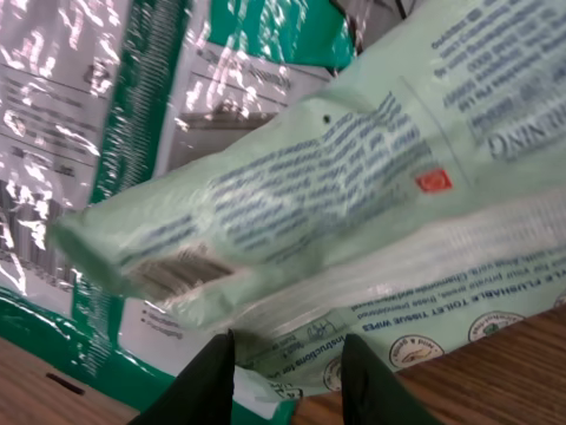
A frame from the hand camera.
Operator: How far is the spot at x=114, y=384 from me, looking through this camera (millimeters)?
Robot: 133 millimeters
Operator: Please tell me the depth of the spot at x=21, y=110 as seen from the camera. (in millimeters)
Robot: 124 millimeters
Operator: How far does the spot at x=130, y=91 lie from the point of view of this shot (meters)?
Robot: 0.115 meters
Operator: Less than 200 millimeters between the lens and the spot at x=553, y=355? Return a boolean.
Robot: true
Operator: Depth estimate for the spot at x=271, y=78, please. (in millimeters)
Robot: 102 millimeters
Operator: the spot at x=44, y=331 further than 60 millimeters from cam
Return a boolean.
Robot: true
